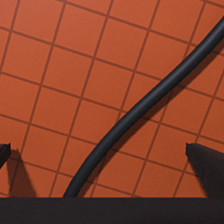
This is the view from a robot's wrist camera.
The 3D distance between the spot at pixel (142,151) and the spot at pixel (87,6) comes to 7.8 centimetres.
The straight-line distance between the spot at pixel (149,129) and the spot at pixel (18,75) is 7.2 centimetres.
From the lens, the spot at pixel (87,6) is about 12.3 centimetres away.
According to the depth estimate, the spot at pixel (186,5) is 12.5 centimetres from the camera.
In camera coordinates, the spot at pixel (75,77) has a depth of 13.2 centimetres.
